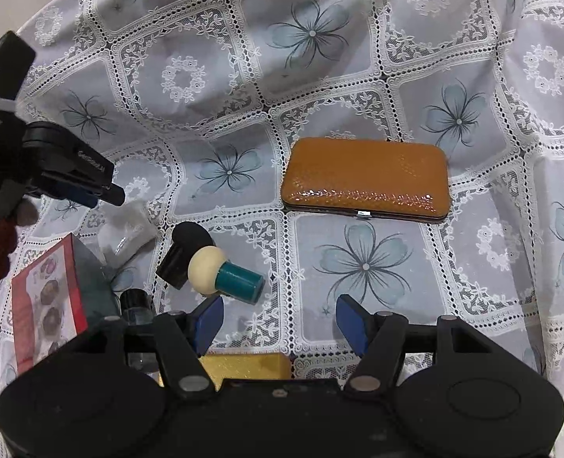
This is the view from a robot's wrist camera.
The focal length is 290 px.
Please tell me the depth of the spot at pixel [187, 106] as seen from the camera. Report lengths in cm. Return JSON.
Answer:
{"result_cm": 24.7}
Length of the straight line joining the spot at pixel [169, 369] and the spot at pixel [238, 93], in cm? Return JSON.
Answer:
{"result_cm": 24.2}
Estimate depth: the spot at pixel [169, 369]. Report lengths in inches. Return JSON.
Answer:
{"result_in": 2.6}
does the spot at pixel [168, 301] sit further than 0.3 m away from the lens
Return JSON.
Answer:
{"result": false}
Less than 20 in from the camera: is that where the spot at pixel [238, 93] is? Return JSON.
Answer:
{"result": true}
